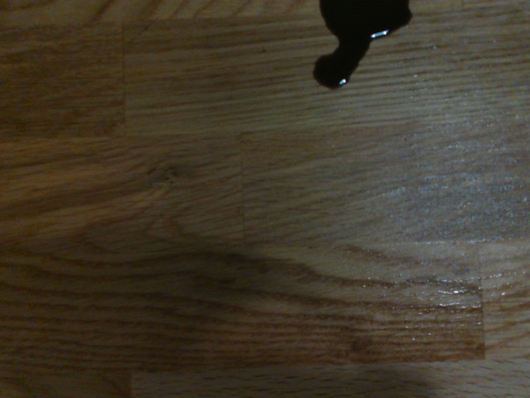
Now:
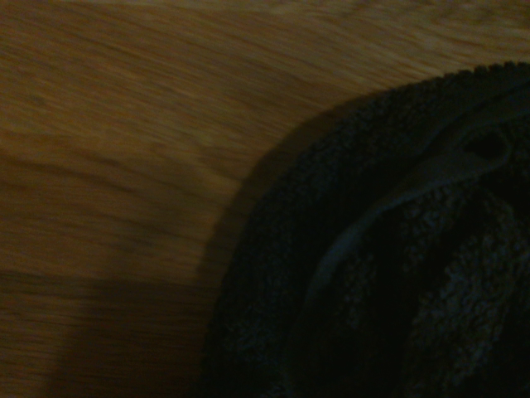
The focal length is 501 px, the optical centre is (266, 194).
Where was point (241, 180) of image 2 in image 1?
out of view
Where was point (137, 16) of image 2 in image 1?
out of view
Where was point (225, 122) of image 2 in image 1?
out of view
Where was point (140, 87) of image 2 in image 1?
out of view
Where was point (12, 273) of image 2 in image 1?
out of view
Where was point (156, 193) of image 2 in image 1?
out of view
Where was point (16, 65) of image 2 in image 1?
out of view
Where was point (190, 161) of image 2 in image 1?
out of view
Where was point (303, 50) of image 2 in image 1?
out of view
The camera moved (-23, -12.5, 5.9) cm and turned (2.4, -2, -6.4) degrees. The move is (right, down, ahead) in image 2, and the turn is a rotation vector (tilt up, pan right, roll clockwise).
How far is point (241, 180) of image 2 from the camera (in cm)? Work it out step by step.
Match in image 1: out of view, so can't triangulate
Depth ≈ 18.6 cm
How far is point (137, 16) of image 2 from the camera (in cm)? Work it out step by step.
Match in image 1: out of view, so can't triangulate
Depth ≈ 19.2 cm
